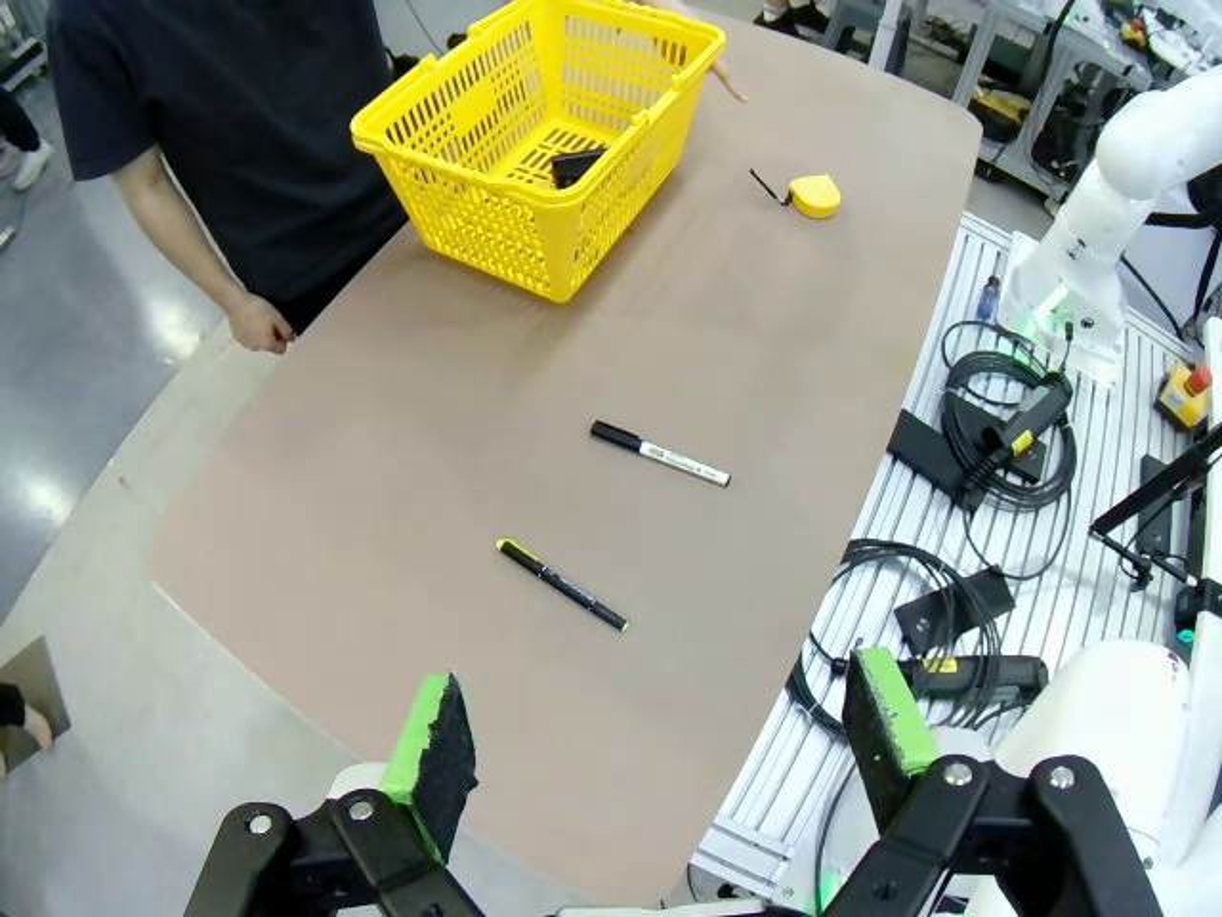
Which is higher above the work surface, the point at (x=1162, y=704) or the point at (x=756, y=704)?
the point at (x=1162, y=704)
